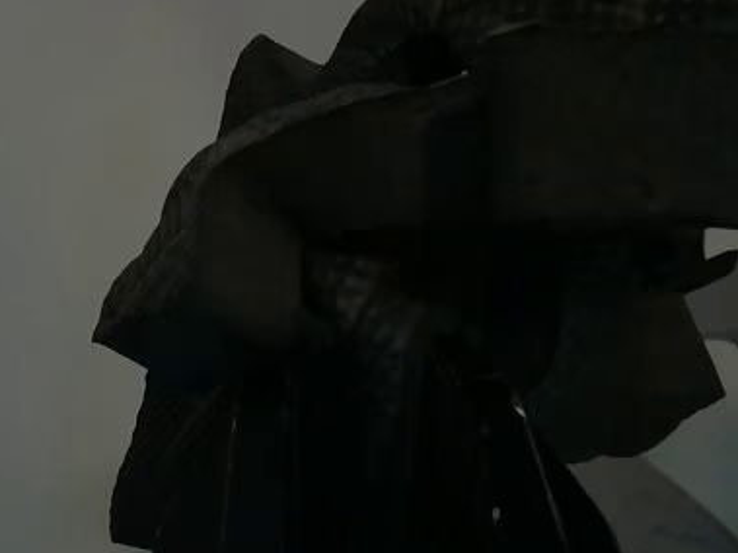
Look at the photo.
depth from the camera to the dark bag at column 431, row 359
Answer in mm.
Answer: 101
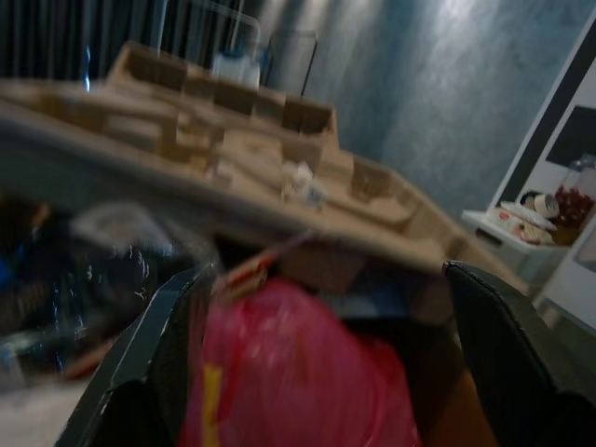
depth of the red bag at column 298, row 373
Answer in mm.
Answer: 148
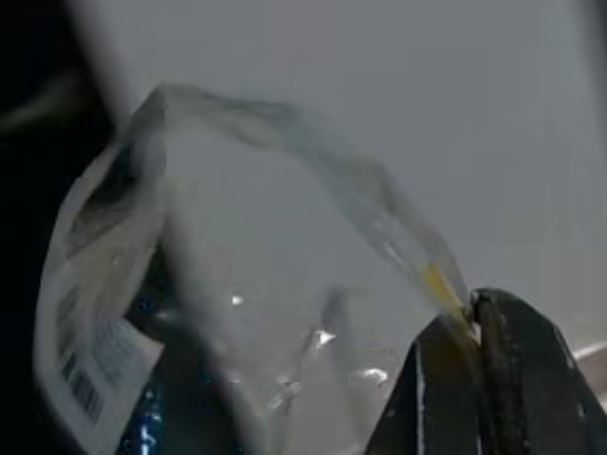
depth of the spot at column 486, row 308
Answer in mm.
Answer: 96
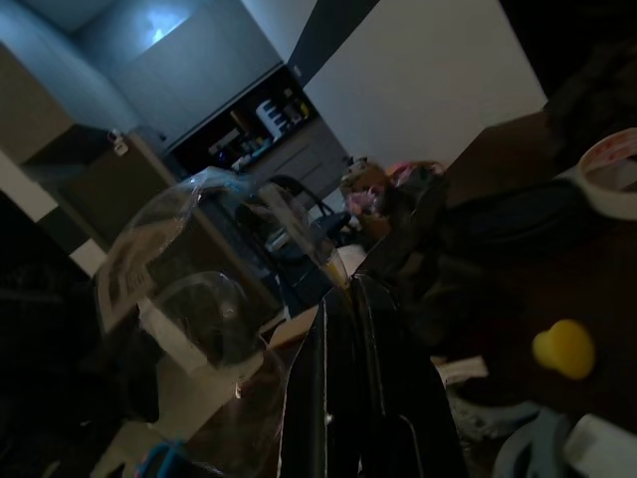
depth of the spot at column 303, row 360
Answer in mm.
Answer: 79
